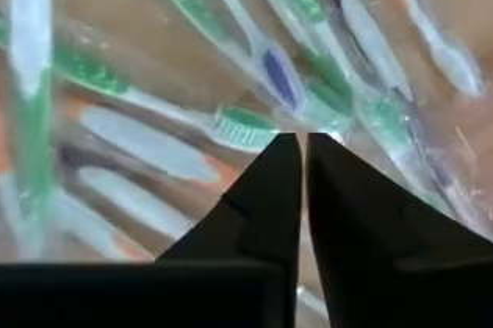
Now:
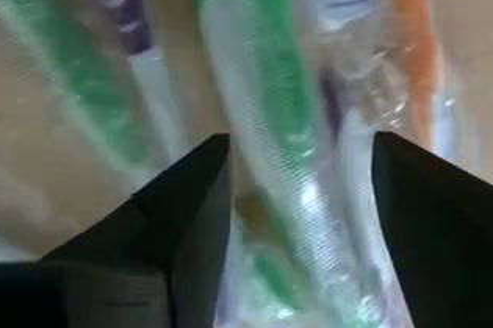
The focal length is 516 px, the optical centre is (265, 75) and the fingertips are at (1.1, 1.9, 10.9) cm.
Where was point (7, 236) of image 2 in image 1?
[166, 98]
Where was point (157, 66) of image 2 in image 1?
out of view
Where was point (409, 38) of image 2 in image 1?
out of view
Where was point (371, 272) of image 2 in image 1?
[393, 89]
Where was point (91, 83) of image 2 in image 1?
out of view
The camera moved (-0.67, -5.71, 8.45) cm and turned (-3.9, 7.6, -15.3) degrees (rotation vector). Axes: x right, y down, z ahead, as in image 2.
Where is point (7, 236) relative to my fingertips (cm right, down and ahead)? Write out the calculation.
In image 1: (166, 98)
Lens distortion: small
Without the rotation = (166, 98) rotated by (3.9, -7.6, 15.3) degrees = (95, 26)
Shift in y = 26 - 236 = -210 px
Pixels from centre = 26 - 75 = -49 px
Depth = (focal length × move down - pixels from centre × move ahead) / shift = (516 × (-5.71) - (-49) × 8.45) / (-210) = (-2946.36 - (-414.05)) / (-210) = -2532.31 / (-210) = 12.1 cm
Right of the camera = (x - centre x) × depth / focal length = (7 - 265) × 12.1 / 516 = -6.0 cm
Down from the camera = (y - centre y) × depth / focal length = (236 - 75) × 12.1 / 516 = 3.8 cm
From the fingertips = (right, down, depth) - fingertips = (-6.0, 3.8, 12.1) - (1.1, 1.9, 10.9) = (-7.1, 1.9, 1.2) cm
Would the fingertips close on that exact spot? no
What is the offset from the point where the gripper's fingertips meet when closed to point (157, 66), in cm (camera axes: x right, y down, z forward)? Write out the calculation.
In image 1: out of view, so can't triangulate
Depth by eye ≈ 11.6 cm
Right of the camera = (x - centre x) × depth / focal length = (157 - 265) × 11.6 / 516 = -2.4 cm
Down from the camera = (y - centre y) × depth / focal length = (66 - 75) × 11.6 / 516 = -0.2 cm
From the fingertips = (right, down, depth) - fingertips = (-2.4, -0.2, 11.6) - (1.1, 1.9, 10.9) = (-3.5, -2.1, 0.7) cm
Would the fingertips close on that exact spot? maybe
